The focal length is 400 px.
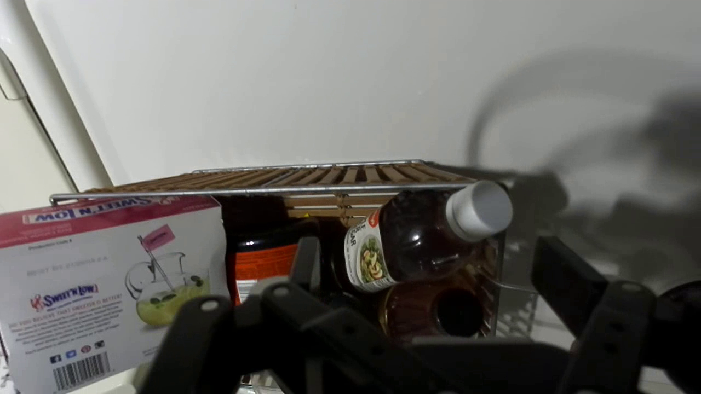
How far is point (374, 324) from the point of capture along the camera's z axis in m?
0.331

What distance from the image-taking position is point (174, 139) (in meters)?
0.409

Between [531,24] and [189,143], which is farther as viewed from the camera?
[189,143]

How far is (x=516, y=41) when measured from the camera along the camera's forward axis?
291 mm

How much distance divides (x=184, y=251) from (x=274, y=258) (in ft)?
0.218

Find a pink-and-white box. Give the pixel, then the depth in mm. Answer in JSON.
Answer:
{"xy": [110, 289], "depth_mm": 281}

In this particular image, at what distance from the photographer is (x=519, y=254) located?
38.2 cm

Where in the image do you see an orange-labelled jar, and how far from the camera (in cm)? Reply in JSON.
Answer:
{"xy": [265, 265], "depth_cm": 32.4}

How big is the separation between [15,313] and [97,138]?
0.775 ft

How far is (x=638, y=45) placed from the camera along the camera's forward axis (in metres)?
0.273

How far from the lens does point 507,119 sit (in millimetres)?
322

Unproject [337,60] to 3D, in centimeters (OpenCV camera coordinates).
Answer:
(-1.3, -11.3, 32.6)

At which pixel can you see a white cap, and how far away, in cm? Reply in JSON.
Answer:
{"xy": [483, 211], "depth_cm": 20.8}

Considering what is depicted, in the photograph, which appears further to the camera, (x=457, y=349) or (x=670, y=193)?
(x=670, y=193)

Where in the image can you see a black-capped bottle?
(433,312)

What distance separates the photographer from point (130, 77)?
38.2 centimetres

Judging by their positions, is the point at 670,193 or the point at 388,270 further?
the point at 670,193

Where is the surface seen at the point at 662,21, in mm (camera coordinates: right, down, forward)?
(202, -117, 263)

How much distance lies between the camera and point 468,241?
0.736 ft

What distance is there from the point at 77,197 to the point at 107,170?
7.59 inches

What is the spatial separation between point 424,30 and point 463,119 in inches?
3.04
